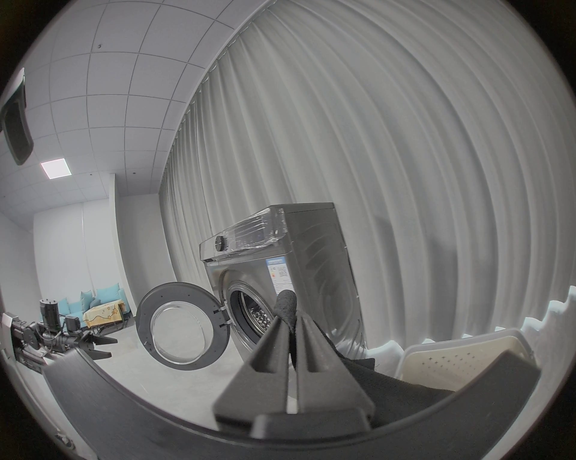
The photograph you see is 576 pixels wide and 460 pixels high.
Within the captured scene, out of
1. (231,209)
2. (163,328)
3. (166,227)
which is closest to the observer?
(163,328)

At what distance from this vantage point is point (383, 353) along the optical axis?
0.637m

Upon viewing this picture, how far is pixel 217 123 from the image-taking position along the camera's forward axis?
1224 millimetres

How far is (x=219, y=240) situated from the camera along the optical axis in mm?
568

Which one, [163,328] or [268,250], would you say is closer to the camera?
[268,250]

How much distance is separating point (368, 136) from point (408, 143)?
0.164 m

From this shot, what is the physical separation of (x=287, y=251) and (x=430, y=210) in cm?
58.0

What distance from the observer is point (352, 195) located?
2.233 feet

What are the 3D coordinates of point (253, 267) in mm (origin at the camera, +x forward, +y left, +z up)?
(470, 109, -116)

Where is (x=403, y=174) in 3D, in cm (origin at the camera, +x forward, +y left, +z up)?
(53.1, -47.3, 23.0)

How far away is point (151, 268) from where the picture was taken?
315.9 cm

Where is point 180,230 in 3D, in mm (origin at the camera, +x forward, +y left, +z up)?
(2349, 1844, -7)

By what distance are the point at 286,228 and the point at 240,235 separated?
6.67 inches

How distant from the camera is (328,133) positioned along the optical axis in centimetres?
68.5

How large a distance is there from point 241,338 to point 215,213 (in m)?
1.113

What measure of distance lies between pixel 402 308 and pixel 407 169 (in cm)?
61.8

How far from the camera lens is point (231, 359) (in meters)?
0.901

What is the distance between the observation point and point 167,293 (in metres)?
0.575

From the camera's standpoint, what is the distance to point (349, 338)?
0.546 meters

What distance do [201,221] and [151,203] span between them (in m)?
3.557

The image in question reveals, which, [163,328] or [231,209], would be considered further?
[231,209]

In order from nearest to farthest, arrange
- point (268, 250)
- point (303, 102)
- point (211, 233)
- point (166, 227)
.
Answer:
point (268, 250), point (303, 102), point (211, 233), point (166, 227)

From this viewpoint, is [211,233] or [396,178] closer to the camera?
[396,178]
